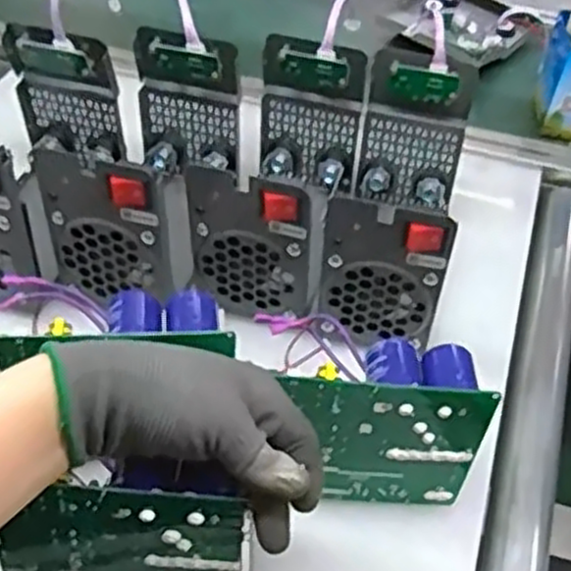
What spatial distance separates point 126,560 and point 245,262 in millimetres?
252

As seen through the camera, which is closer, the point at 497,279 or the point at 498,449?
the point at 498,449

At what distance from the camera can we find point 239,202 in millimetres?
572

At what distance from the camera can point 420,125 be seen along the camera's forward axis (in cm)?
73.6

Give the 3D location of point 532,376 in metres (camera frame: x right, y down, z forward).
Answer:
(0.209, 0.077, 0.647)

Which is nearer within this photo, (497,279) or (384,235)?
(384,235)

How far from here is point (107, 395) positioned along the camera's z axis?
0.366 m

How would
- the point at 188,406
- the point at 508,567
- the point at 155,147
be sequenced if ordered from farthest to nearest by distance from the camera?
the point at 155,147 → the point at 508,567 → the point at 188,406

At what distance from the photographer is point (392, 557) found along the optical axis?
1.715ft

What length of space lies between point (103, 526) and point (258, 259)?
0.252 m

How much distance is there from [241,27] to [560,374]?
62.0cm

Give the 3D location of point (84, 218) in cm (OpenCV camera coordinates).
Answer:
(-14.7, -4.8, 59.9)

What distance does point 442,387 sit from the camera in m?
0.467

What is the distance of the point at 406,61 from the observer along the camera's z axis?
2.283 feet

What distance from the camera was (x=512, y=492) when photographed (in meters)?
0.565

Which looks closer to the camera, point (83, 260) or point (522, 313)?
point (83, 260)

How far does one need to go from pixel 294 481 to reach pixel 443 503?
0.185 metres

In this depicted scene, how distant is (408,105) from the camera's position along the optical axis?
28.67 inches

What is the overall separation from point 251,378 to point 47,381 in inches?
4.02

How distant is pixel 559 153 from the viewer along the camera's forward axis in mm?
865

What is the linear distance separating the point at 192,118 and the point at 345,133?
143 mm

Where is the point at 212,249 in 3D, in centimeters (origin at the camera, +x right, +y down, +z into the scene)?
(-5.5, -2.6, 60.8)

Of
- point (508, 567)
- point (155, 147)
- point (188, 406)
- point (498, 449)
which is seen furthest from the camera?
point (155, 147)
